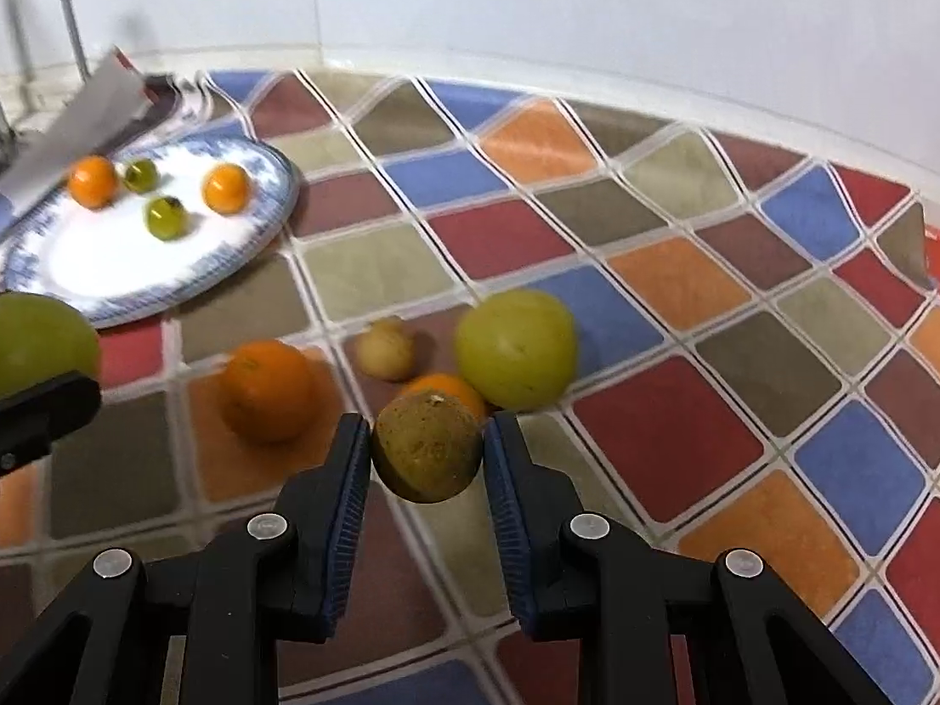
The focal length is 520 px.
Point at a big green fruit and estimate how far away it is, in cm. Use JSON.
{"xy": [515, 344], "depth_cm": 18.9}
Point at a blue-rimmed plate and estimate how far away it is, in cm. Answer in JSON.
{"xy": [100, 263], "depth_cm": 29.0}
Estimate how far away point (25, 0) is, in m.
0.468
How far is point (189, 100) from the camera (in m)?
0.466
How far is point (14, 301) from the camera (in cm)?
12.0
